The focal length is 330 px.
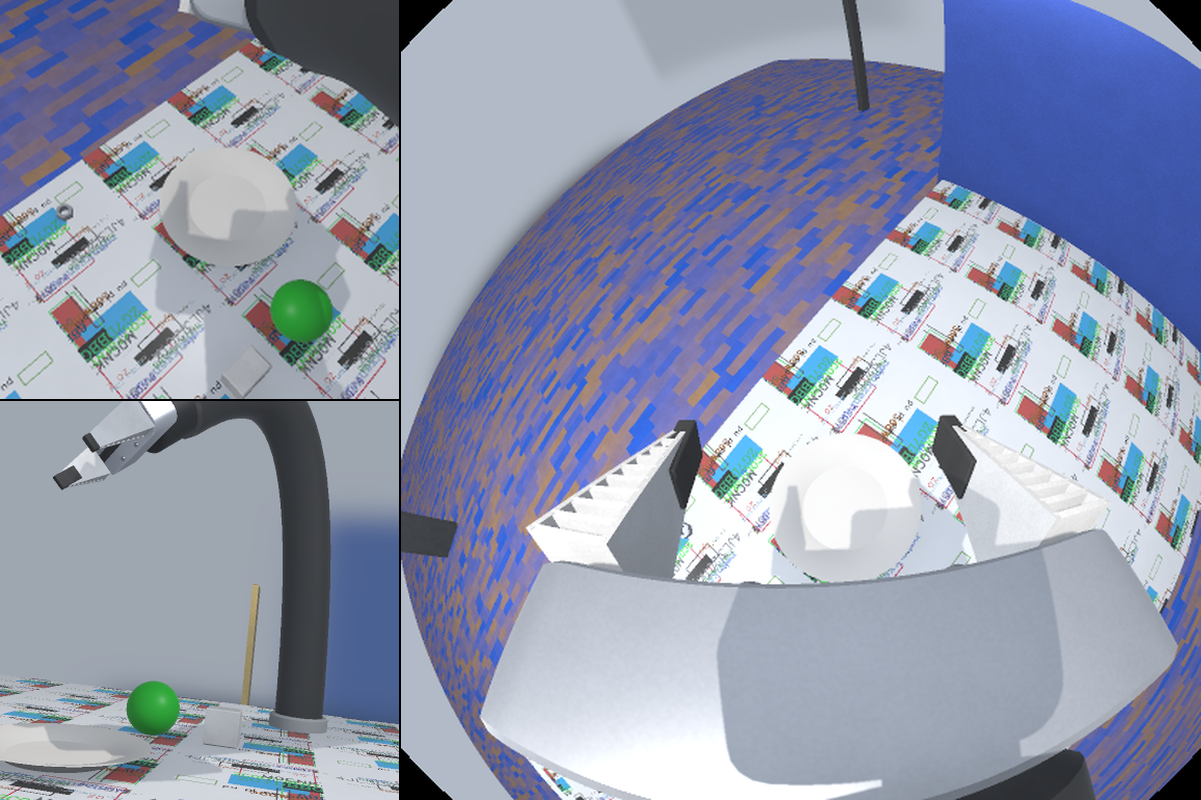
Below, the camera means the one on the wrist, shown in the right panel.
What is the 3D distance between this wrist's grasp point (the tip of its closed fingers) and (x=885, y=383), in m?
0.322

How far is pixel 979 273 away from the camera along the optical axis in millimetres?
447

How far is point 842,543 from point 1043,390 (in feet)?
1.099

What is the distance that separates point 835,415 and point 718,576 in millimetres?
258

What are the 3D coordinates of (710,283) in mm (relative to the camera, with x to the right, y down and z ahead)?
(-440, -564, 1491)

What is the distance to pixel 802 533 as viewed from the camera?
36.5 centimetres

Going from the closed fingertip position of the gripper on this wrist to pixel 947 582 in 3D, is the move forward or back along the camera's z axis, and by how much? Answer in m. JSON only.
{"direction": "back", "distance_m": 0.073}

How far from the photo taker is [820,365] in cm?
44.3

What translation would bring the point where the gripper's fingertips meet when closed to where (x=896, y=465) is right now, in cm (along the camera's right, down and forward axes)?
(10.3, 6.2, 25.3)

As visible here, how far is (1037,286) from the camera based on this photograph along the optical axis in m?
0.420

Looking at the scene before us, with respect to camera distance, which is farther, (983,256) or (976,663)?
(983,256)

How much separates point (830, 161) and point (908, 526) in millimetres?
2145

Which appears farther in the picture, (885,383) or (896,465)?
(885,383)

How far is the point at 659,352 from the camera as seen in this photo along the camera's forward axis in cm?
140.8

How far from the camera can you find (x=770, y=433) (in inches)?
16.68

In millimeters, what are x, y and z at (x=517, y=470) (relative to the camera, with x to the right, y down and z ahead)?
(-1640, 409, 1381)

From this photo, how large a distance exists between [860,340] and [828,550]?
0.906 feet

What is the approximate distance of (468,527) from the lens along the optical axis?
134.4 centimetres

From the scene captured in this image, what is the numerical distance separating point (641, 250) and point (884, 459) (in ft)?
6.585

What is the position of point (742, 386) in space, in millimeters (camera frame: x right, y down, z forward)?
(-223, -52, 1257)

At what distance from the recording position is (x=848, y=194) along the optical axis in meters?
1.551

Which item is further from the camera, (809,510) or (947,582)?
(809,510)

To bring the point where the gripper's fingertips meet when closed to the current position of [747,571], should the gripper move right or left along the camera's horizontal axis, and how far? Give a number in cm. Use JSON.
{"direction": "left", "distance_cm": 7.3}

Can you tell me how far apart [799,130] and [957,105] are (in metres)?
2.258

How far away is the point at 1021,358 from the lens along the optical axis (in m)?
0.389
